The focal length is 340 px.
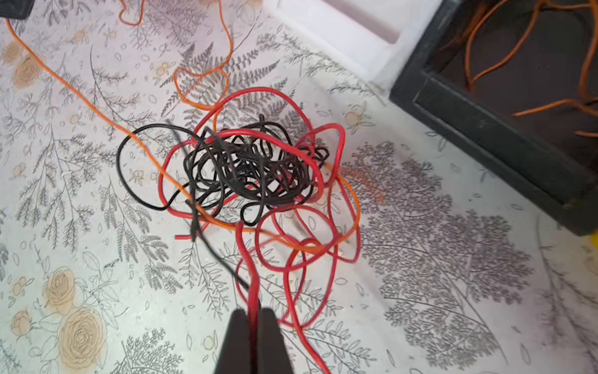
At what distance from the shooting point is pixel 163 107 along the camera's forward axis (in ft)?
0.92

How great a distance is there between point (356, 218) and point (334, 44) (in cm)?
11.4

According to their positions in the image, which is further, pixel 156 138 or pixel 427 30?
pixel 156 138

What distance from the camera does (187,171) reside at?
0.784ft

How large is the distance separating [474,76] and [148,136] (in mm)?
255

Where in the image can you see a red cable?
[251,293]

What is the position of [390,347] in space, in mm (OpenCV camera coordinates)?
(51, 86, 223)

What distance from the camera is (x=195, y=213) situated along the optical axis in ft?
0.81

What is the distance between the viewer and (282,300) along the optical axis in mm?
235

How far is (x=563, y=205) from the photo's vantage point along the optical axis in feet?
0.64

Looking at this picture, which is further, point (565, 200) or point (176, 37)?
point (176, 37)

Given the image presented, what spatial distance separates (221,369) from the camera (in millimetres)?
76

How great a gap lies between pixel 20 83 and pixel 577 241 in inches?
18.76

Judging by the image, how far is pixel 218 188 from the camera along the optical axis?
0.808 feet

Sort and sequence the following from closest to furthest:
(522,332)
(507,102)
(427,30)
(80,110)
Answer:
(427,30) → (522,332) → (507,102) → (80,110)

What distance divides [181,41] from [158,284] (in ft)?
0.66

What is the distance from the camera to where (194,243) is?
25.1 centimetres

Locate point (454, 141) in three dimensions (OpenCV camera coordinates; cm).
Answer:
(9.2, -2.8, 21.7)
